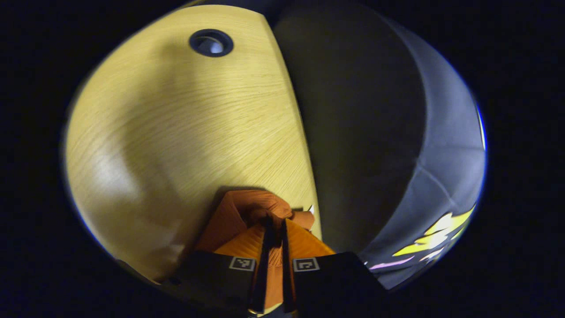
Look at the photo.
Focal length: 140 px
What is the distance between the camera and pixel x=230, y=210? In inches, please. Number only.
3.4

